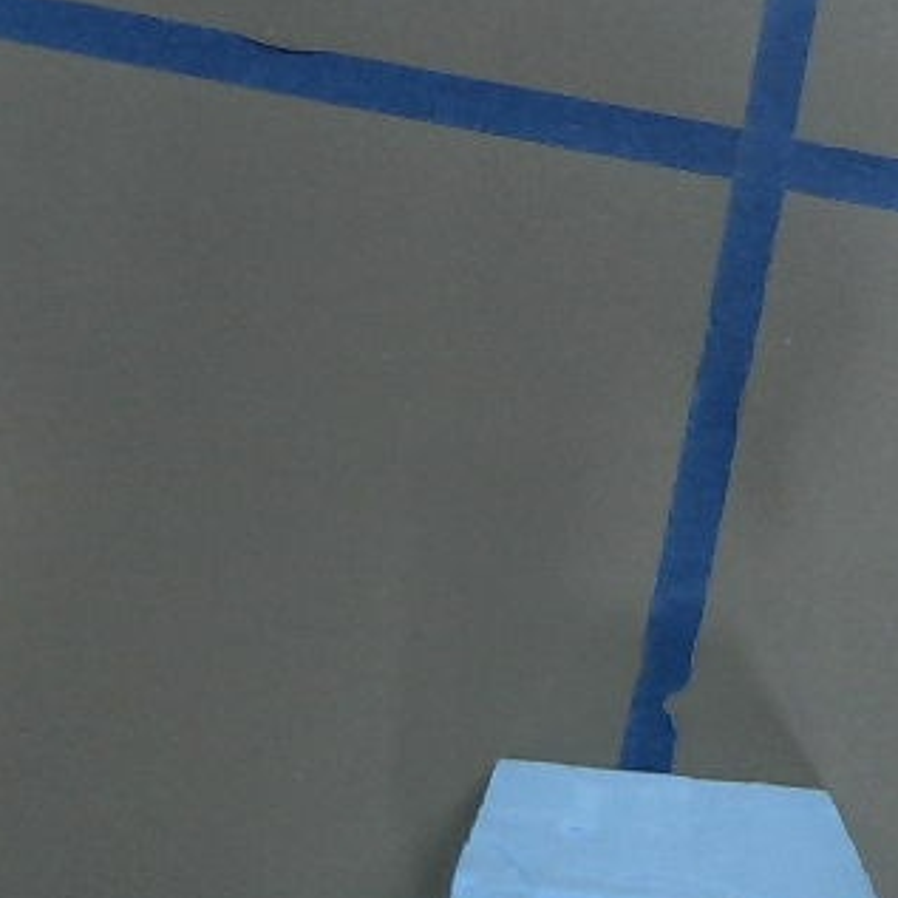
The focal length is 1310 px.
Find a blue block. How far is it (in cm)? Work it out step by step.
Pixel: (599, 873)
Endpoints: (457, 872), (865, 872)
Apparent size = 865 − 457 = 408 px
Physical size ≈ 6.2 cm
Depth = focal length × physical size / apparent size = 1310 × 6.2 / 408 = 19.9 cm
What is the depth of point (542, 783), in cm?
22.8
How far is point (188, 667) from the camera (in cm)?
24.3
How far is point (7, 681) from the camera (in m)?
0.24
